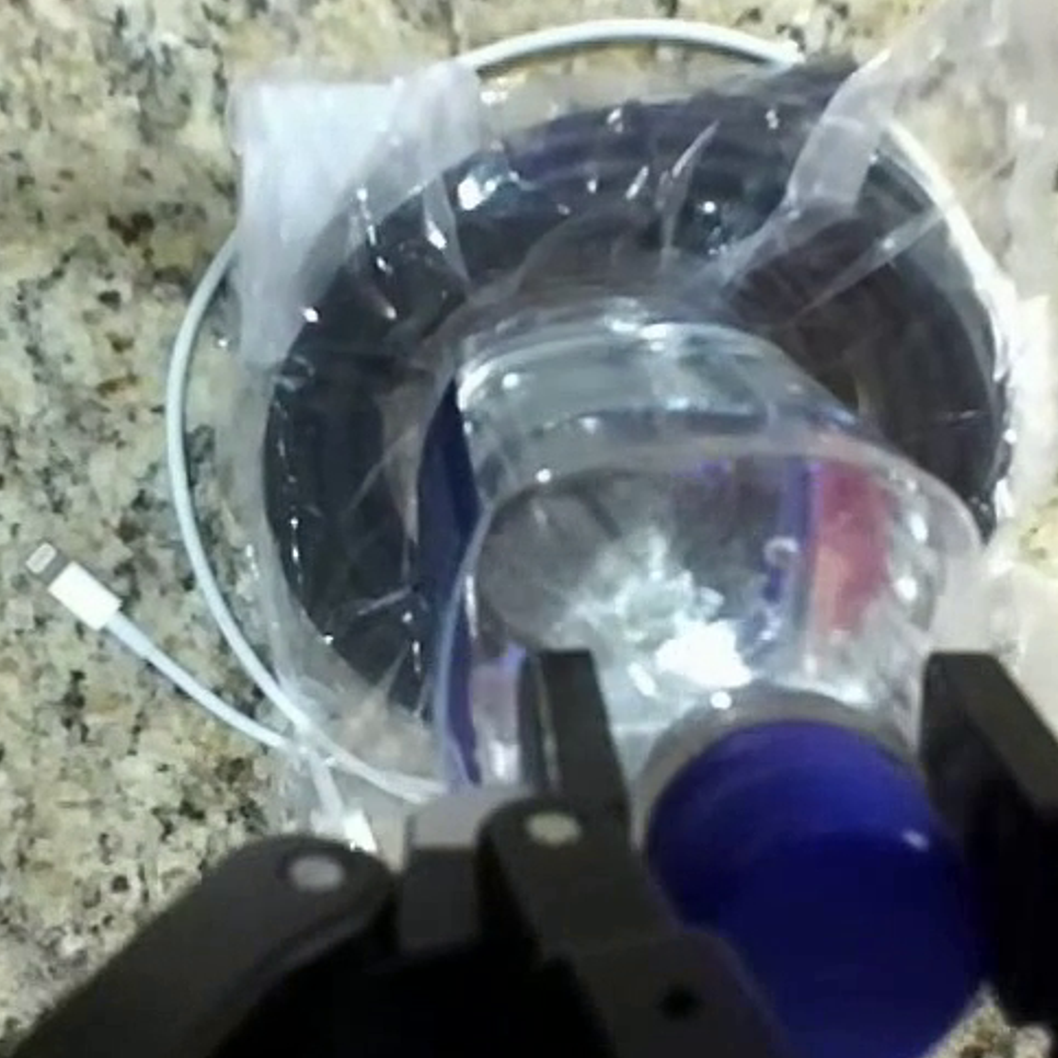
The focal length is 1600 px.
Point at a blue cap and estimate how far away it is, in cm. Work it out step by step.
Position in the image: (798, 853)
Opposite edges: (716, 742), (947, 1028)
Size in pixels = √((947 − 716)² + (1028 − 742)²) = 368 px
Physical size ≈ 3.3 cm
Distance = focal length × physical size / size in pixels = 1600 × 3.3 / 368 = 14.3 cm
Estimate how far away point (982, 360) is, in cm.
27.7
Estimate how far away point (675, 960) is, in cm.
10.2
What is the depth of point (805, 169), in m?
0.263
